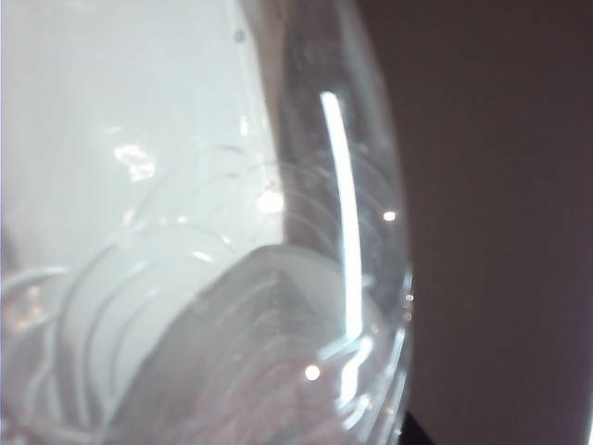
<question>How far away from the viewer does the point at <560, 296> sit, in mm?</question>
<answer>369mm</answer>
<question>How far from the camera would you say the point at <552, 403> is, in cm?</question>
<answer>37cm</answer>
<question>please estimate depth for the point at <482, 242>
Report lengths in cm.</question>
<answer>39cm</answer>
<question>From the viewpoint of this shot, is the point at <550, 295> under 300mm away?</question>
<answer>No</answer>
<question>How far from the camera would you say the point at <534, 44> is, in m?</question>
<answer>0.36m</answer>
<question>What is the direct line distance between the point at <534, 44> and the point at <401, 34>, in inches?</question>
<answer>5in</answer>
